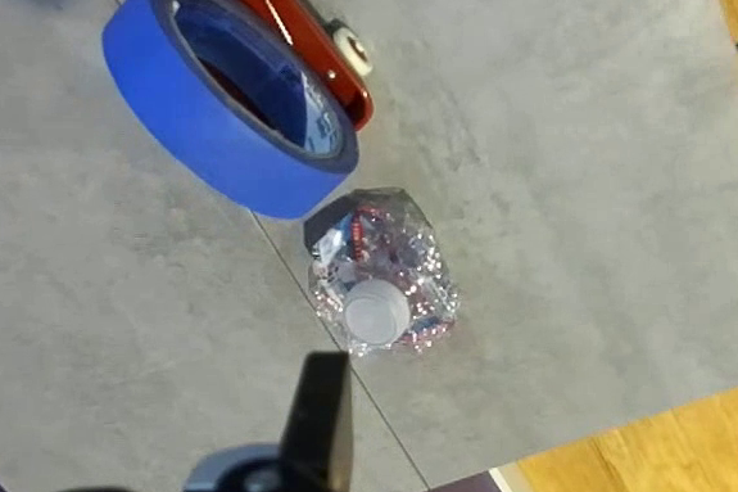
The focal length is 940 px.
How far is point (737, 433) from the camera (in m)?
1.427
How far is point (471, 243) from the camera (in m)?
0.437
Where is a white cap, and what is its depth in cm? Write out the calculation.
Position in the image: (374, 306)
Opposite edges: (343, 312), (410, 312)
Apparent size = 410 - 343 = 67 px
Real size ≈ 2.8 cm
Distance from the camera = focal length * real size / apparent size = 940 * 2.8 / 67 = 39.3 cm
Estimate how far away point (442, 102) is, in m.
0.405
